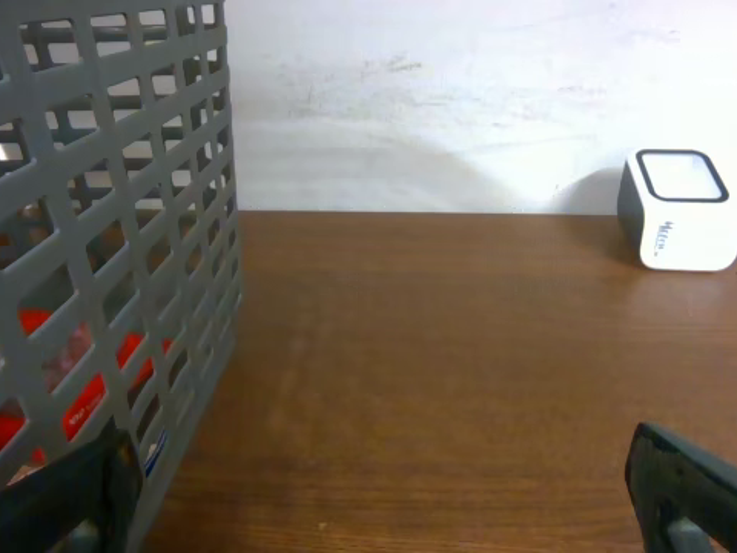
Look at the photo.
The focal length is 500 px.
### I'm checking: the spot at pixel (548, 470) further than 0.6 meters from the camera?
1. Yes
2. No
2. No

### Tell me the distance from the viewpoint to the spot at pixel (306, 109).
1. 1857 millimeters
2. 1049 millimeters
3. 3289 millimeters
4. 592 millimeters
4. 592 millimeters

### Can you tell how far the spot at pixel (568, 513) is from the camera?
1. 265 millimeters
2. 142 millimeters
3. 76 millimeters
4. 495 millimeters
1. 265 millimeters

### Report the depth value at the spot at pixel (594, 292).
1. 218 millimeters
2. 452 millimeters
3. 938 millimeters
2. 452 millimeters

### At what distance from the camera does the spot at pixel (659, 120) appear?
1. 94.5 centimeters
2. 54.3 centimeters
2. 54.3 centimeters

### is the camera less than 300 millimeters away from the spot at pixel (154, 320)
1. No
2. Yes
2. Yes

